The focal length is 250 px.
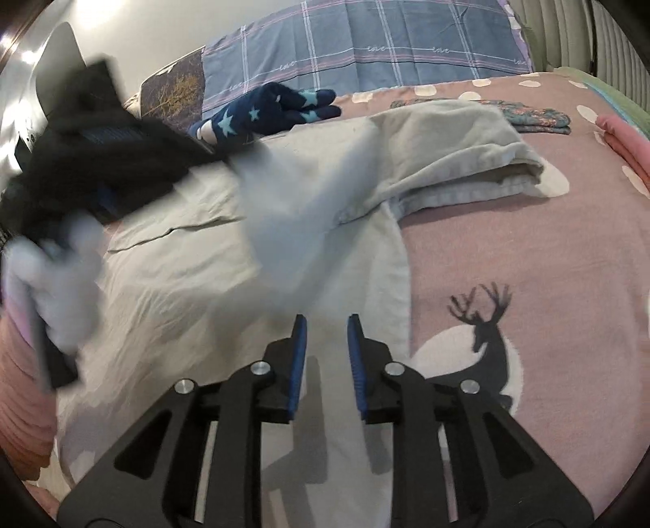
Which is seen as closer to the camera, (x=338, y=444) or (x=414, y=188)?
(x=338, y=444)

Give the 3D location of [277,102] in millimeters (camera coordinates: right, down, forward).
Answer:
(-80, -257, 351)

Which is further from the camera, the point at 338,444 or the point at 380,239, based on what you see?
the point at 380,239

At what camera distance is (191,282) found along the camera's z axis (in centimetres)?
18.8

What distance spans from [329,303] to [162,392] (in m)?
0.135

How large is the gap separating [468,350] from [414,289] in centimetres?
4.9

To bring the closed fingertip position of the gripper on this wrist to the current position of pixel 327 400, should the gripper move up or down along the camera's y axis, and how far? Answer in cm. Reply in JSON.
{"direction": "down", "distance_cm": 3.3}

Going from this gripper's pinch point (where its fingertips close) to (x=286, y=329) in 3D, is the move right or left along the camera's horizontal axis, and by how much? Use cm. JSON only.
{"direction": "left", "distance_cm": 2.4}

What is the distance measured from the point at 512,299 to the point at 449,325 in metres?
0.044

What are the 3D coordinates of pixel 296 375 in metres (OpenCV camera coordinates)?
(-0.010, 0.041, 0.079)

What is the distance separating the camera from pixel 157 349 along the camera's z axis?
0.152 metres

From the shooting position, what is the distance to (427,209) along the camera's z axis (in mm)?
176

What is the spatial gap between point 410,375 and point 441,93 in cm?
75.4

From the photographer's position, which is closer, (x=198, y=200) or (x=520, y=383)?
(x=520, y=383)

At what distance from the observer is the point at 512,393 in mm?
86

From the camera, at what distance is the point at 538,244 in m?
0.123

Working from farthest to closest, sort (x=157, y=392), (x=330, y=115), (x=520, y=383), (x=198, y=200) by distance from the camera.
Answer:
1. (x=330, y=115)
2. (x=198, y=200)
3. (x=157, y=392)
4. (x=520, y=383)

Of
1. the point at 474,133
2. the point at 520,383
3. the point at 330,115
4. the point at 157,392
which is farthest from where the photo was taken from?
the point at 330,115

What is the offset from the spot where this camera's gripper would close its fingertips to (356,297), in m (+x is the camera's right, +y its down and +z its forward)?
(0.016, -0.014, 0.010)

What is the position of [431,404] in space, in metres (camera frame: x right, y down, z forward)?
(0.031, 0.043, 0.059)

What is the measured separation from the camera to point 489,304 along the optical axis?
0.120m

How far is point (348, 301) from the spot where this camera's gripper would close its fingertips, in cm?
2.0

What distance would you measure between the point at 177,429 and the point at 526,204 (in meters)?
0.235

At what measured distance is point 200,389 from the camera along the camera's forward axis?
0.222ft

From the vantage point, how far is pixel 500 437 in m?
0.044

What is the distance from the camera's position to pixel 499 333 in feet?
0.356

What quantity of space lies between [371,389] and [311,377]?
54 mm
